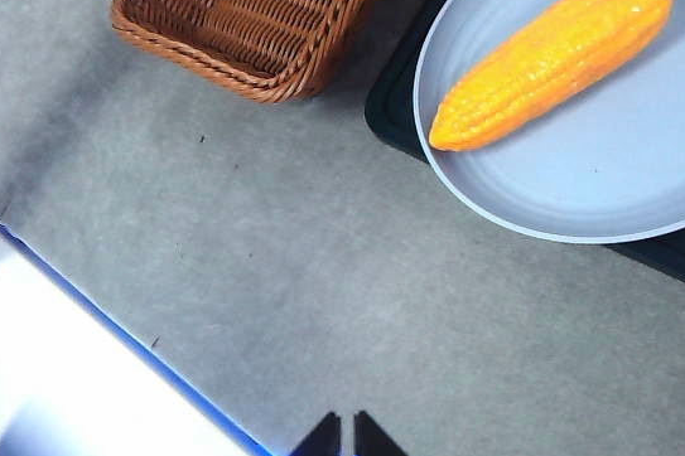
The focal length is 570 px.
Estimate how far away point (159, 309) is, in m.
0.420
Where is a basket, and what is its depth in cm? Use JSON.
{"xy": [240, 34], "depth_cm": 43.9}
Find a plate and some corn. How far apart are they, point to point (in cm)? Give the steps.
Plate: at (637, 168), depth ≈ 30.3 cm
Corn: at (549, 66), depth ≈ 29.1 cm
Gap across the image ≈ 7.1 cm
Depth gap = 30.3 - 29.1 = 1.2 cm
Straight-line distance = √(gap across the image² + depth gap²) = √(7.1² + 1.2²) = 7.2 cm
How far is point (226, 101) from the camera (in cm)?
44.0
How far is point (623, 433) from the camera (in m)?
0.283
